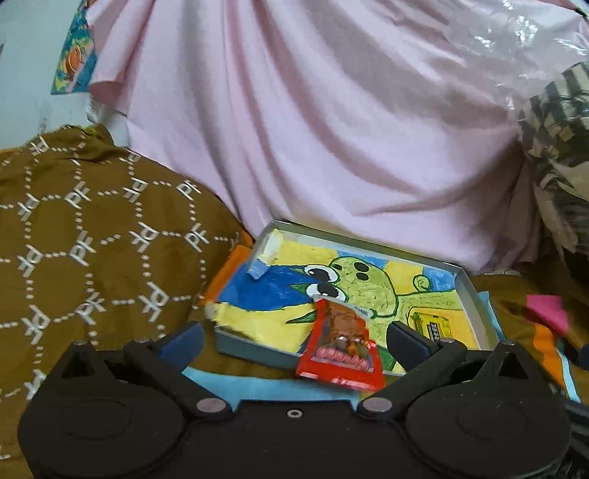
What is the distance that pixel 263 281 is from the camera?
0.382 meters

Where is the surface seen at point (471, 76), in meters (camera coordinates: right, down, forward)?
(0.334, -0.315, 0.394)

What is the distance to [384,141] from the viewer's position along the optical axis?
0.444 meters

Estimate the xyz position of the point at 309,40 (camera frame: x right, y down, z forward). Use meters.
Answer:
(0.026, -0.342, 0.399)

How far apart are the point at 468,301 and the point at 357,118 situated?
1.162 ft

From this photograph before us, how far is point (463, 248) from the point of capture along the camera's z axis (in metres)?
0.457

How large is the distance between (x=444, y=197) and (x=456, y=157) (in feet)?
0.269

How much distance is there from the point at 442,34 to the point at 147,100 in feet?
1.799

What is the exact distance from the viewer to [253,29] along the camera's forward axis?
40.0 centimetres

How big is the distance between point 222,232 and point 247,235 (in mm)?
88

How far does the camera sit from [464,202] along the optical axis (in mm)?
474

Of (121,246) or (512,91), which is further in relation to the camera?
(512,91)

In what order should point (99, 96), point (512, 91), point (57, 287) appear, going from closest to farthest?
point (57, 287), point (512, 91), point (99, 96)

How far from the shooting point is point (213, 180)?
1.425 ft

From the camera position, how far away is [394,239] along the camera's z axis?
456 millimetres

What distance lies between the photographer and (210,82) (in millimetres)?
384

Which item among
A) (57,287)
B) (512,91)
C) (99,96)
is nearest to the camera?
(57,287)

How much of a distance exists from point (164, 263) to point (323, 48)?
0.419 m

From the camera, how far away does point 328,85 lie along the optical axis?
16.63 inches

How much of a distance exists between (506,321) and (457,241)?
0.187m

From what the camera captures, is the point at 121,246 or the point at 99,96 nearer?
the point at 121,246

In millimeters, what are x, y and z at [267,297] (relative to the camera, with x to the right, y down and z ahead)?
(-35, 74, 359)
